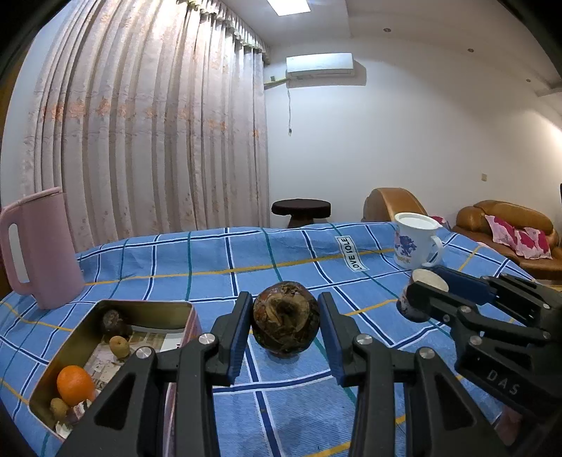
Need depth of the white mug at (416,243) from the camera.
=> Approx. 354 millimeters
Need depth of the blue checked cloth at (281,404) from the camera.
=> Approx. 146 millimeters
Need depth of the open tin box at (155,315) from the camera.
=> Approx. 220 millimeters
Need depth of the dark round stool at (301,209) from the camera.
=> Approx. 2082 millimeters
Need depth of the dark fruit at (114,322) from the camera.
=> Approx. 194 millimeters
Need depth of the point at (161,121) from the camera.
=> Approx. 1042 millimeters
